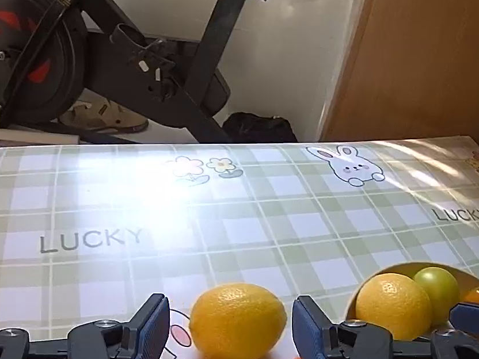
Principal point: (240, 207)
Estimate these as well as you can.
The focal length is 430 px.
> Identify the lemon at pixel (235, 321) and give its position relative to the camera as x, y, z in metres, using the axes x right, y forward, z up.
[0.005, 0.252, -0.071]
